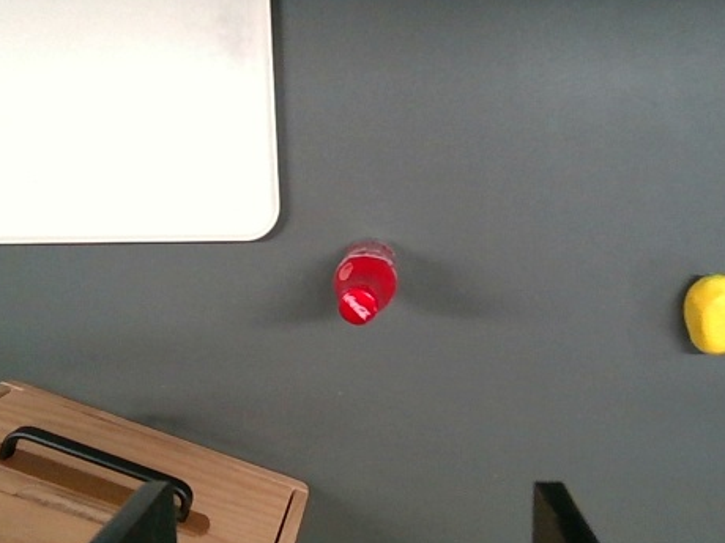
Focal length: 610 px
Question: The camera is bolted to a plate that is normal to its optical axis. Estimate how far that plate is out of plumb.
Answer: ~79°

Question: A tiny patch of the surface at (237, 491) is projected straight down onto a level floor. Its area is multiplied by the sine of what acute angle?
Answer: ~1°

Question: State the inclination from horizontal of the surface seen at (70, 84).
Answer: ~0°

